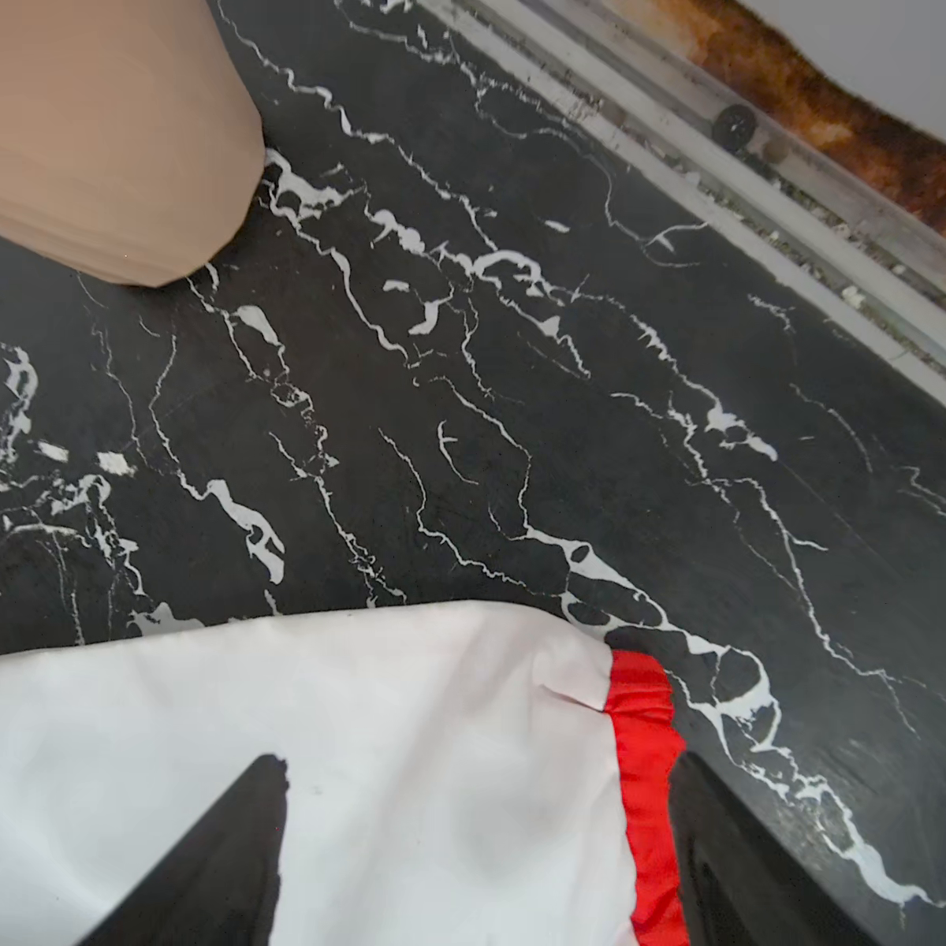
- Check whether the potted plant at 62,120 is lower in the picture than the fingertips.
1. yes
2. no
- 2.
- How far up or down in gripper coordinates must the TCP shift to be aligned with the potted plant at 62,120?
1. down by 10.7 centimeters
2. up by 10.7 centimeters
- 2.
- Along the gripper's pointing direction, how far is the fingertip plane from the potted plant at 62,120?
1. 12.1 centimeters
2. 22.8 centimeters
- 1.
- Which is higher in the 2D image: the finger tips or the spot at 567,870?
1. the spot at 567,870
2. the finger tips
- 2.
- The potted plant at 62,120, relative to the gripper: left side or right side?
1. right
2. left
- 2.
